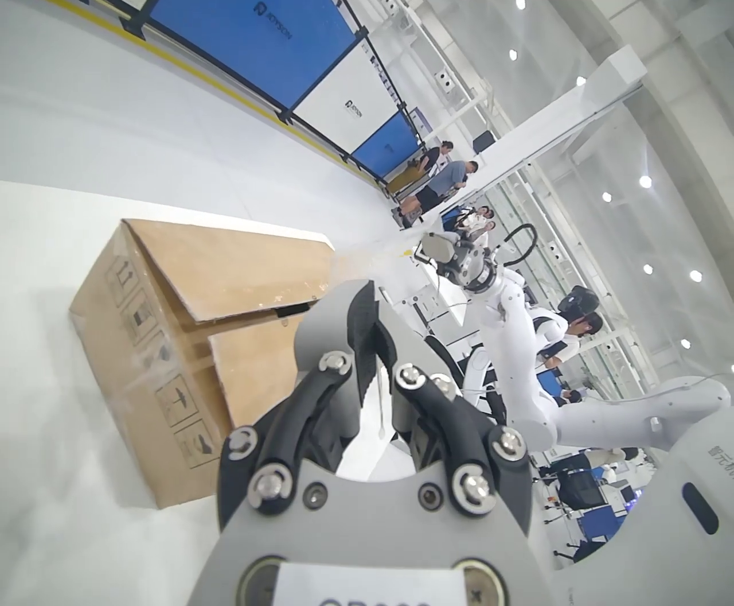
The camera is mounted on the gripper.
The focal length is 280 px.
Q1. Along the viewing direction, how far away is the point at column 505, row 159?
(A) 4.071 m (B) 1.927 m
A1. A

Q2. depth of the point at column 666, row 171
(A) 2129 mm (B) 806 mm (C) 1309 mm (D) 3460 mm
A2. D

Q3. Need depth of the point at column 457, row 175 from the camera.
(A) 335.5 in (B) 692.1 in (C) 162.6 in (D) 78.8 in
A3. C

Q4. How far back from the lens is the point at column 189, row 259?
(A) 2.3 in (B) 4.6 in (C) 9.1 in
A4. C

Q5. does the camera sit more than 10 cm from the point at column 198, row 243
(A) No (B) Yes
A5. B

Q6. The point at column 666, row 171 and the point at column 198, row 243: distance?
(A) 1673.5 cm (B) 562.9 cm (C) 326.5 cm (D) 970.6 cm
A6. B

